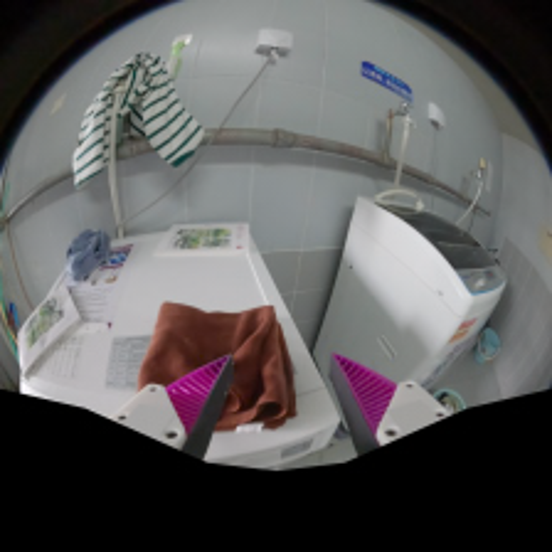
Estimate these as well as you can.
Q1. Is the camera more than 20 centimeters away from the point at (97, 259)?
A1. Yep

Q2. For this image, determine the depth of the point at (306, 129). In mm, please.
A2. About 548 millimeters

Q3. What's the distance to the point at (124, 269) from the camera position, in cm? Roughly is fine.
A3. About 41 centimeters

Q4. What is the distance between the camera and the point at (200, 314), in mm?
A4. About 276 millimeters

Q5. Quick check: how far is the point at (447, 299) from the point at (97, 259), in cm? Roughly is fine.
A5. About 82 centimeters

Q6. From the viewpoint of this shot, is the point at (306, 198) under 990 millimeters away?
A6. Yep

